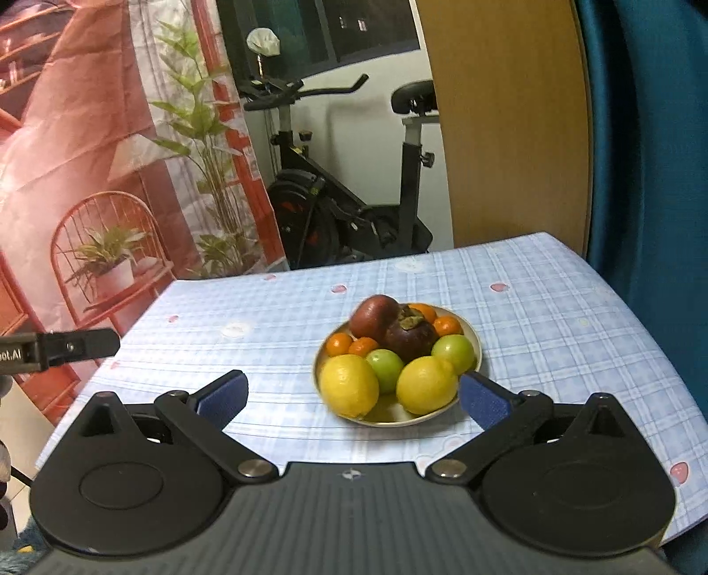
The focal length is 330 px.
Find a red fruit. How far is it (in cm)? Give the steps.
Pixel: (373, 312)
Edge pixels: (362, 337), (387, 296)
Apparent size = √((387 − 362)² + (337 − 296)²) = 48 px
Actual size ≈ 5.9 cm
Depth = focal length × actual size / apparent size = 330 × 5.9 / 48 = 40.6 cm
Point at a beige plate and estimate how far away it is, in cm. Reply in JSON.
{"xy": [479, 349], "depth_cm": 34.9}
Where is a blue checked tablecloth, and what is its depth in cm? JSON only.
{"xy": [553, 318], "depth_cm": 39.3}
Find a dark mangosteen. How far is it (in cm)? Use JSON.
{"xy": [411, 335], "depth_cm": 35.3}
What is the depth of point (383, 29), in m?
1.119
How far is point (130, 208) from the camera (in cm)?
89.5
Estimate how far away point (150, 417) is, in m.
0.072
